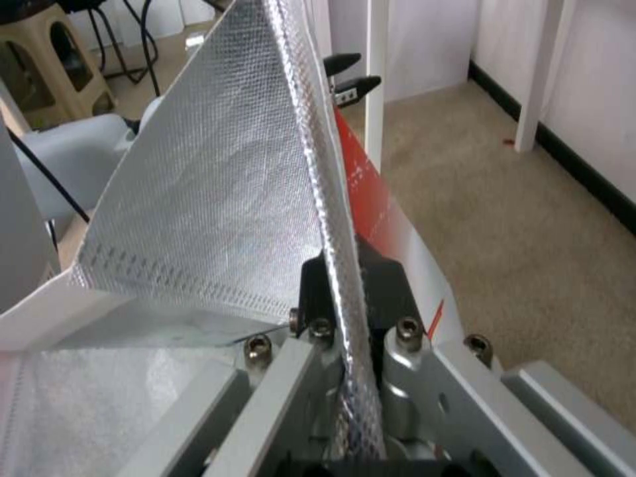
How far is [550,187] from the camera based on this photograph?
98.1 cm

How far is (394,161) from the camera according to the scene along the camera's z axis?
46.82 inches

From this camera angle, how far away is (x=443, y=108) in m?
1.339

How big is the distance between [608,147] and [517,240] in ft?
1.023

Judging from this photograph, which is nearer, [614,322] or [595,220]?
[614,322]

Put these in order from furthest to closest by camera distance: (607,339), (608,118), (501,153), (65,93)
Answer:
(65,93) → (501,153) → (608,118) → (607,339)

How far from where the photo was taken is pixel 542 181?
1.002 metres

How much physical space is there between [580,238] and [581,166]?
0.218 meters

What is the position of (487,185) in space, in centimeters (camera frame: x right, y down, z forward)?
(53.9, -13.4, 103.4)

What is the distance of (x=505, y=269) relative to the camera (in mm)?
838

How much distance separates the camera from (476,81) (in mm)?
1421

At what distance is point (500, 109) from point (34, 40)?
186.9 cm

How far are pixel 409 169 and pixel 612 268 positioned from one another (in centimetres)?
59.2

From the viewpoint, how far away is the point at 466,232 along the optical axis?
935mm

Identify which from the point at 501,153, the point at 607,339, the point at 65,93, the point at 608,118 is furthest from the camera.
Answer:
the point at 65,93

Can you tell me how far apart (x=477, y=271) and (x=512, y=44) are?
750mm

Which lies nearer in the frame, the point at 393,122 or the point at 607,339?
the point at 607,339

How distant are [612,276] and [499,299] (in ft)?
0.901

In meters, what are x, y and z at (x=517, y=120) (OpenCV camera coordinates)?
(0.746, -0.344, 1.209)

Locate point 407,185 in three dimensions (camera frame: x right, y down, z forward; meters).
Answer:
(0.300, -0.143, 1.102)

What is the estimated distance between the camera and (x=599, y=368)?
65.8cm

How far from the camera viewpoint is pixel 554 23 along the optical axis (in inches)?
35.32

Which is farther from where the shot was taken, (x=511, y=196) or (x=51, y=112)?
(x=51, y=112)
